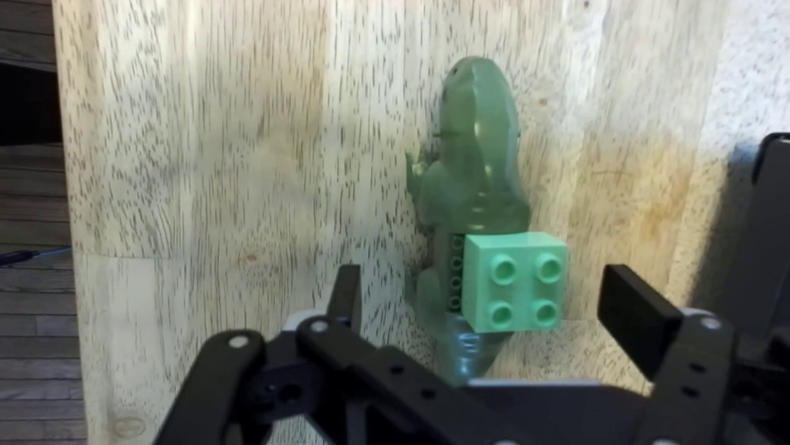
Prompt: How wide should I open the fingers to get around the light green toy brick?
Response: 36 mm.

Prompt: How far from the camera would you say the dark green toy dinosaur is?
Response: 166 mm.

